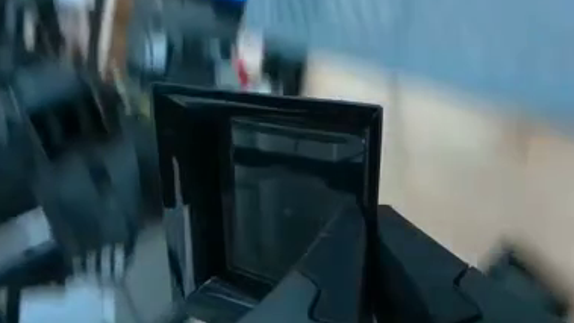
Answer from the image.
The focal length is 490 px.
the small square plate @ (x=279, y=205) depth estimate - 5.4 inches.
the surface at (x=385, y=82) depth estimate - 17.9 inches.
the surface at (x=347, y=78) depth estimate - 19.8 inches.
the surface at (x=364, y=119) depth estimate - 4.5 inches.
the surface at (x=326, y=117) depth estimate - 4.7 inches.
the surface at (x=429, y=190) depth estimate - 15.9 inches.
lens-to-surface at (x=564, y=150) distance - 12.1 inches.
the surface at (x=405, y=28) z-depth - 8.8 inches.
